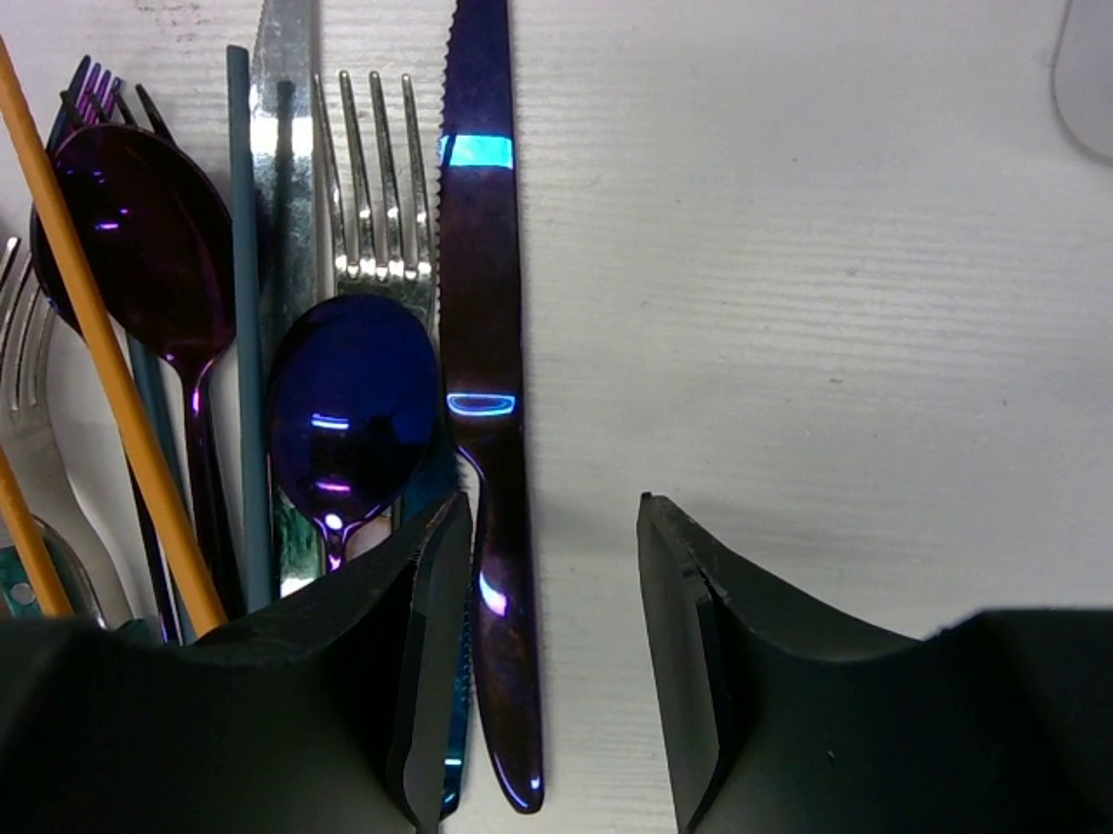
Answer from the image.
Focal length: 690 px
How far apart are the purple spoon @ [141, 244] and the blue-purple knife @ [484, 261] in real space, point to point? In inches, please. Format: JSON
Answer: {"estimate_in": 2.9}
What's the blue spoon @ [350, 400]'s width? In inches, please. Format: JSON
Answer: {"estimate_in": 2.0}
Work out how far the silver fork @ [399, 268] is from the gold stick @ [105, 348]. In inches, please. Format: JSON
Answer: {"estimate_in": 2.6}
